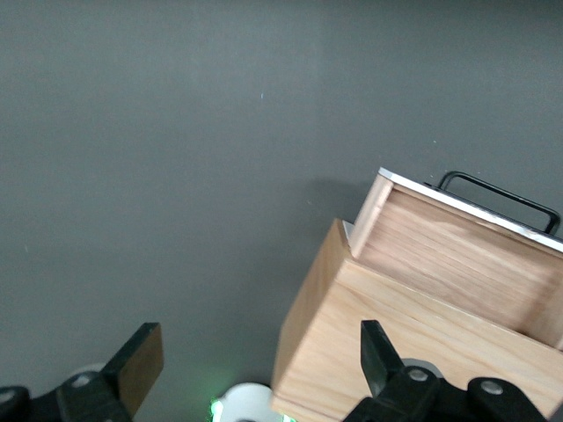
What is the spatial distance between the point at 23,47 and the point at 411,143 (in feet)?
2.286

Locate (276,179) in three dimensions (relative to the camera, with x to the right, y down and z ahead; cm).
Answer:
(-1.4, -6.3, 61.6)

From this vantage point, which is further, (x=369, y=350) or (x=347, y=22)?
(x=347, y=22)

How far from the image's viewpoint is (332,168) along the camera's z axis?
0.603 m

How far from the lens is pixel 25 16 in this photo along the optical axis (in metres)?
0.581

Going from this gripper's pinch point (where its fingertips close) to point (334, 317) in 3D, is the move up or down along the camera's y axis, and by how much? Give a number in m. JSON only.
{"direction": "down", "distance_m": 0.073}

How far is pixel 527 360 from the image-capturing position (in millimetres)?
429

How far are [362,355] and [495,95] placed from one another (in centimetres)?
57.0

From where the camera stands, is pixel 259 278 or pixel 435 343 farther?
pixel 259 278

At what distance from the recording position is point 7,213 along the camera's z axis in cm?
67.9

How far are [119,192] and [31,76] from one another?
0.251 meters

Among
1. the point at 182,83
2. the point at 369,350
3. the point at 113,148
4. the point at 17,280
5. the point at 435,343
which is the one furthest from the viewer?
the point at 17,280

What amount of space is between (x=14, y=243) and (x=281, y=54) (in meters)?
0.653

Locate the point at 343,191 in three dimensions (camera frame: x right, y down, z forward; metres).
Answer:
(0.106, -0.042, 0.611)

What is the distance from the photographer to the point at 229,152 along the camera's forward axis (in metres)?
0.610

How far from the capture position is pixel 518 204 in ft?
1.936

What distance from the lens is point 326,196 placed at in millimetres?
616

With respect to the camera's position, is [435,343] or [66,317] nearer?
[435,343]

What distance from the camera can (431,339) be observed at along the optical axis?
1.431ft

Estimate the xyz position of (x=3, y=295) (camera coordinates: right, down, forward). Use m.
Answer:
(-0.607, 0.175, 0.730)

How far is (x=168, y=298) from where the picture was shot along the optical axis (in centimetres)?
69.7

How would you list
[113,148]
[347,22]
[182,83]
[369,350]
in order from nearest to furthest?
[369,350]
[347,22]
[182,83]
[113,148]

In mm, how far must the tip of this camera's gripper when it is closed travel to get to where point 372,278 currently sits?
285

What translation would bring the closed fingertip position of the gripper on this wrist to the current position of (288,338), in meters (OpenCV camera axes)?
(0.017, 0.147, 0.410)

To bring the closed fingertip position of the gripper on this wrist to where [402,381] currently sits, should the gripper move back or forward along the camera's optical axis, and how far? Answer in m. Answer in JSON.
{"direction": "back", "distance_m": 0.061}

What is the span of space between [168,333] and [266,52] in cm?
58.5

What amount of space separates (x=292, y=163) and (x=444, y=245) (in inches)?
11.06
